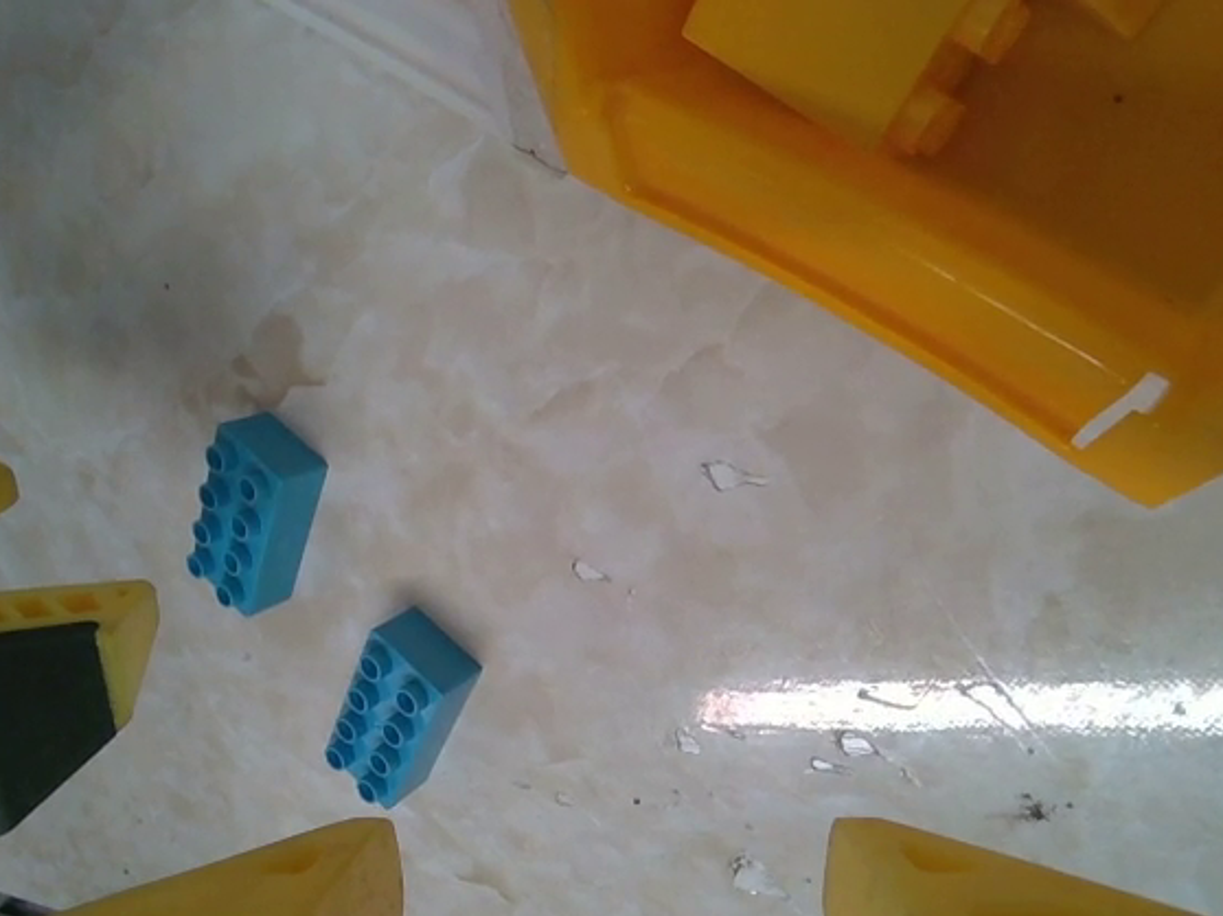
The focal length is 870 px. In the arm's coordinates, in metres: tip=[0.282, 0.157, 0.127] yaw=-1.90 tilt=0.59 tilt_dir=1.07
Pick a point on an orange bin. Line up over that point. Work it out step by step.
Orange bin: pixel (1048, 196)
Spot straight below the gripper: (909, 539)
Offset right in the picture ≈ 0.018 m
Offset up in the picture ≈ 0.069 m
Picture right, in the arm's axes = (cos(yaw), sin(yaw)) = (cos(-1.90), sin(-1.90)) = (-0.323, -0.946)
Picture up, in the arm's axes = (-sin(yaw), cos(yaw)) = (0.946, -0.323)
Move = offset right * picture right + offset up * picture up = 0.018 * (-0.323, -0.946) + 0.069 * (0.946, -0.323) = (0.059, -0.039) m
Goal = tip + move = (0.282, 0.157) + (0.059, -0.039) = (0.341, 0.118) m
Length of the move = sqrt(0.059^2 + (-0.039)^2) = 0.071 m
Lined up already (within 0.02 m)? 0.071 >= 0.02, so no
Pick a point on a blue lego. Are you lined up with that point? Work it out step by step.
Blue lego: pixel (259, 498)
Spot straight below the gripper: (909, 539)
Offset right in the picture ≈ -0.190 m
Offset up in the picture ≈ -0.017 m, after correcting for the viewing angle (in raw pixels, the point is above the landing spot)
Picture right, in the arm's axes = (cos(yaw), sin(yaw)) = (cos(-1.90), sin(-1.90)) = (-0.323, -0.946)
Picture up, in the arm's axes = (-sin(yaw), cos(yaw)) = (0.946, -0.323)
Move = offset right * picture right + offset up * picture up = -0.190 * (-0.323, -0.946) + (-0.017) * (0.946, -0.323) = (0.045, 0.185) m
Goal = tip + move = (0.282, 0.157) + (0.045, 0.185) = (0.327, 0.342) m
Length of the move = sqrt(0.045^2 + 0.185^2) = 0.190 m
Lined up (within 0.02 m)? 0.190 >= 0.02, so no
